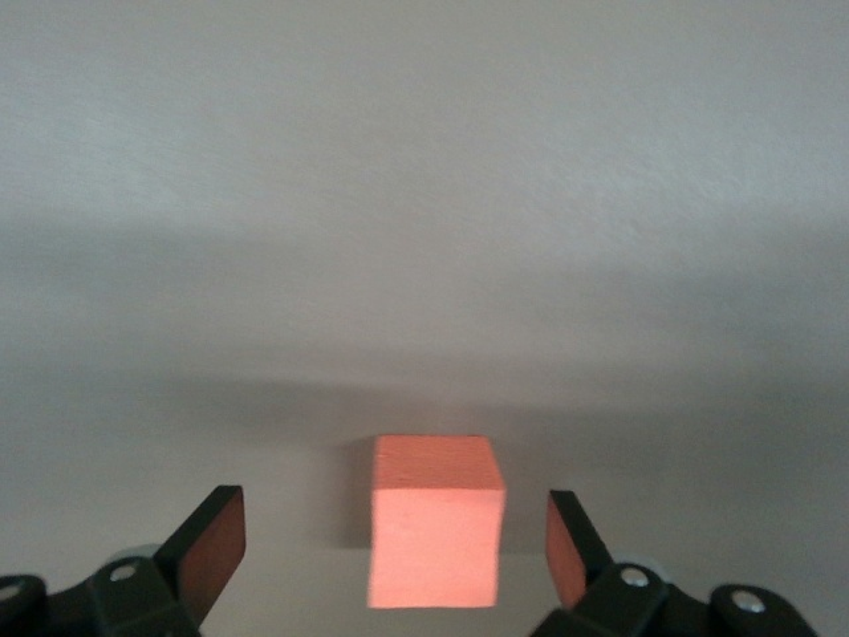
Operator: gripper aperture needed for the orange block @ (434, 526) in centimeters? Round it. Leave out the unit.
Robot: 6
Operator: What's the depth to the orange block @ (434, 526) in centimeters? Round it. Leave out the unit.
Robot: 23
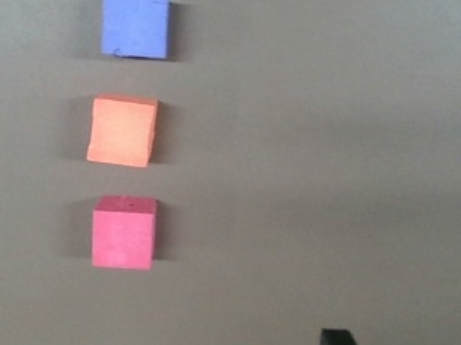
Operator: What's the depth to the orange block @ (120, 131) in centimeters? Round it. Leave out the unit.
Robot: 58
